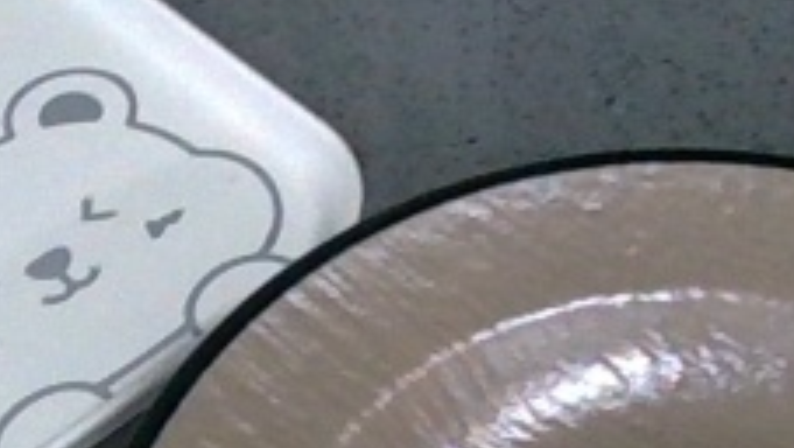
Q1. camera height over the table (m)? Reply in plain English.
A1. It's 0.243 m up.

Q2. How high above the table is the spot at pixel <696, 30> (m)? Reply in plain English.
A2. It's 0.000 m up.

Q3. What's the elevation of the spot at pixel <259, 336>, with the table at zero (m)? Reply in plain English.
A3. It's 0.046 m up.

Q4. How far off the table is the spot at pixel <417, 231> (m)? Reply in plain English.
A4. Its height is 0.051 m.

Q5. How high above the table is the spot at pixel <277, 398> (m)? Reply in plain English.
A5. It's 0.040 m up.

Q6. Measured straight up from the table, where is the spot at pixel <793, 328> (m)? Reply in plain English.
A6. It's 0.030 m up.

